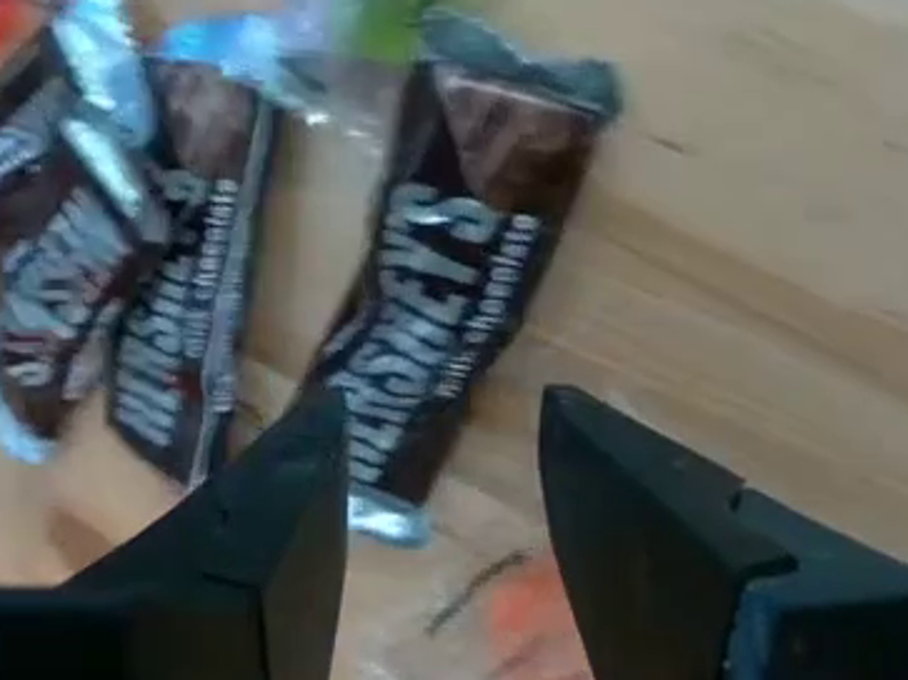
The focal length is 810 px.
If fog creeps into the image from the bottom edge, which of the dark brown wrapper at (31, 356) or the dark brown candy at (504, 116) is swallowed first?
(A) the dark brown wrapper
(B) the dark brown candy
A
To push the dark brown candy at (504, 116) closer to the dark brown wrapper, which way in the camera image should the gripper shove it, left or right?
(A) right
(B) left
B
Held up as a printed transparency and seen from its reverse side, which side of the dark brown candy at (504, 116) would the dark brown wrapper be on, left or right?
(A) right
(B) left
A
